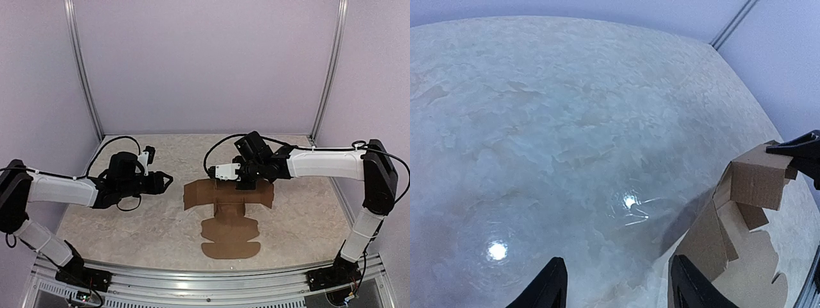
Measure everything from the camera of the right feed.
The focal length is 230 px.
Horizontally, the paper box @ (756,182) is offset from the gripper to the right.
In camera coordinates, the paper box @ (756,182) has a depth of 18.9 cm.
